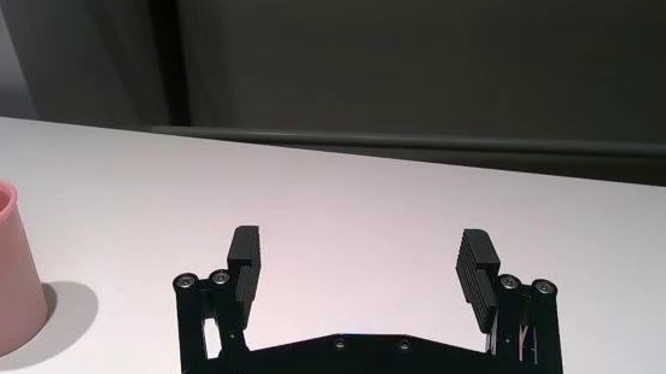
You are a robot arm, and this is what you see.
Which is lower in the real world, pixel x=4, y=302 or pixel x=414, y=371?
Pixel x=4, y=302
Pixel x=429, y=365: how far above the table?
0.124 m
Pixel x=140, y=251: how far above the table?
0.000 m
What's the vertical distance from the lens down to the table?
0.217 m
